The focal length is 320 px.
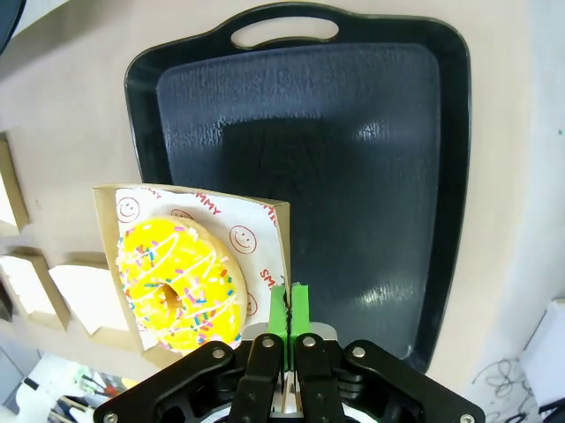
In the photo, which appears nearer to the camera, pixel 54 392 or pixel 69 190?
pixel 69 190

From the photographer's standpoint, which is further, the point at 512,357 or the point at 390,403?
the point at 512,357

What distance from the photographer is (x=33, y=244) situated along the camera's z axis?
15.03 inches

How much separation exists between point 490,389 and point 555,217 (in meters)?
1.238

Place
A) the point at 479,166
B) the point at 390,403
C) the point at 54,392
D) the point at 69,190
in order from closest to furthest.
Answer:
1. the point at 390,403
2. the point at 479,166
3. the point at 69,190
4. the point at 54,392

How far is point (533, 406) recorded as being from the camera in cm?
161.5

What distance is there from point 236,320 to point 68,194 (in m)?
0.307

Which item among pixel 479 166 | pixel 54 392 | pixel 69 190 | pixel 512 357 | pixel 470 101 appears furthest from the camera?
pixel 512 357

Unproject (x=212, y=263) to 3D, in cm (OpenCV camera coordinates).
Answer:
(-3.5, 2.1, 14.9)

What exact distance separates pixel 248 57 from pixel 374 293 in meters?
0.258

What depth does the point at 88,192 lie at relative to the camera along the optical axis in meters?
0.323

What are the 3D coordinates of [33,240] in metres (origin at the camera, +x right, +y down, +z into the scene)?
(-0.384, 0.032, 0.378)

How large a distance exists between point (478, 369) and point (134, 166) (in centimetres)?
198.6

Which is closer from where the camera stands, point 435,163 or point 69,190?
point 435,163

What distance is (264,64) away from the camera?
242mm

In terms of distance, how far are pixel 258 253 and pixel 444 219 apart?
0.632 feet

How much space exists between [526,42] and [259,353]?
1.037ft

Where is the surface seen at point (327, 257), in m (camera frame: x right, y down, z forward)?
(0.039, 0.038, 0.309)

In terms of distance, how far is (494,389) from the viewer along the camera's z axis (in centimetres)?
155.6

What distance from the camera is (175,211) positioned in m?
0.157

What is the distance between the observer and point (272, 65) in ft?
0.794

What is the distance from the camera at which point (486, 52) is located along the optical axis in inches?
8.27

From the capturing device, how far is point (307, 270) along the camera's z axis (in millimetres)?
319
